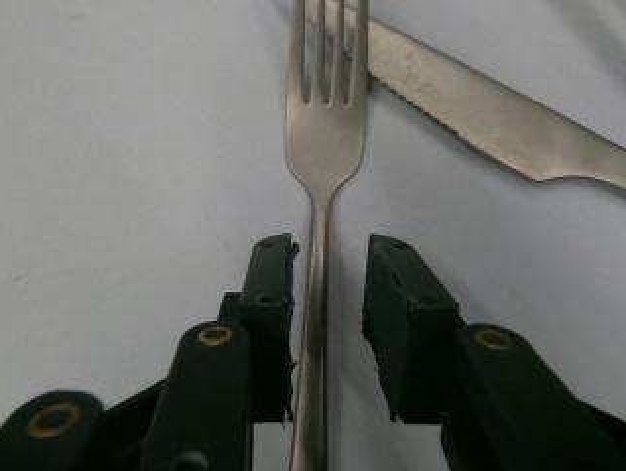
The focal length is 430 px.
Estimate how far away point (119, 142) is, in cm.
13.3
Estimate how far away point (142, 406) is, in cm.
6.3
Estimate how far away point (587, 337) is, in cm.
11.8
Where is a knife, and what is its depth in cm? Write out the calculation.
Position in the image: (506, 125)
Edge pixels: (514, 170), (546, 106)
Size in pixels = sqrt((546 - 514)^2 + (170 - 106)^2) = 72 px
Real size ≈ 2.1 cm
Distance = focal length * real size / size in pixels = 430 * 2.1 / 72 = 12.5 cm
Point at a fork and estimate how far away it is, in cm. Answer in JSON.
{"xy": [325, 115], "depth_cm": 12.8}
